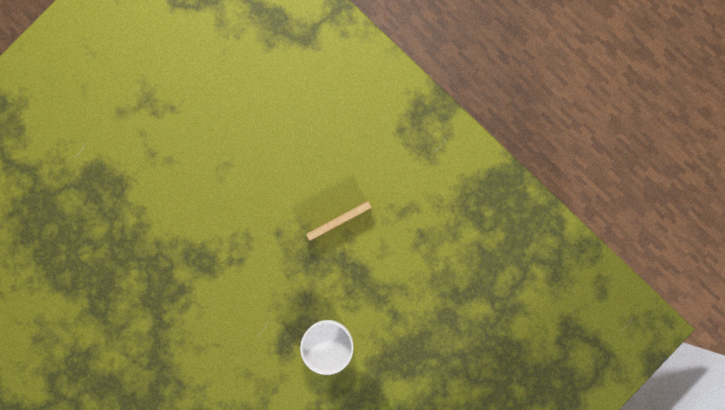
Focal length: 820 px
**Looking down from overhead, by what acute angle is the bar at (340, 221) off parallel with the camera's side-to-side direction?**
28°

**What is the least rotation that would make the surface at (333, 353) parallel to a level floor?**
0°

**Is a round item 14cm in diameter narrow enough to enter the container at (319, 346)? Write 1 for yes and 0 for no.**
0

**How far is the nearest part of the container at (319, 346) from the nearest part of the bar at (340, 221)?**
11cm

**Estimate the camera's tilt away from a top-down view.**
3°

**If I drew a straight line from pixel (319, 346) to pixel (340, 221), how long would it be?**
17cm

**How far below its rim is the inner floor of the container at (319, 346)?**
2cm

